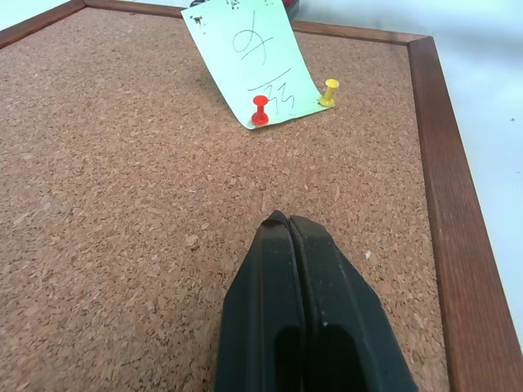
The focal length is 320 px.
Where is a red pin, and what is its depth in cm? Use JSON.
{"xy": [260, 109], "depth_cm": 15.0}
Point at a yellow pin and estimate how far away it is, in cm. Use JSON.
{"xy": [329, 89], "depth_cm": 16.2}
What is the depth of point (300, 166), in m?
0.136
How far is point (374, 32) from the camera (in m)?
0.239
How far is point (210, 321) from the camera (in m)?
0.089
